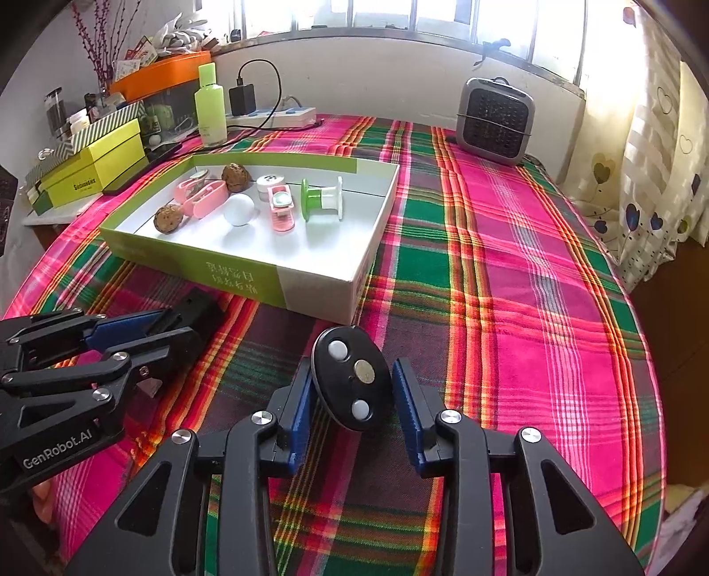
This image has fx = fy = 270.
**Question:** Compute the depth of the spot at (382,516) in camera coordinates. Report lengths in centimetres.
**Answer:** Approximately 8.7 cm.

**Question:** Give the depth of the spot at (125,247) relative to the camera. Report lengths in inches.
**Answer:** Approximately 6.5 in.

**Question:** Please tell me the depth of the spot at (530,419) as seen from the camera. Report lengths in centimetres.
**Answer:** Approximately 11.2 cm.

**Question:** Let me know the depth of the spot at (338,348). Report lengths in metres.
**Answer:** Approximately 0.113 m.

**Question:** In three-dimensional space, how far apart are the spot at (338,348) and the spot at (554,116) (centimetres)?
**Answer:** Approximately 72.4 cm.

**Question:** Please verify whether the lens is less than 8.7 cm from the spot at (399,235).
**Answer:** No.

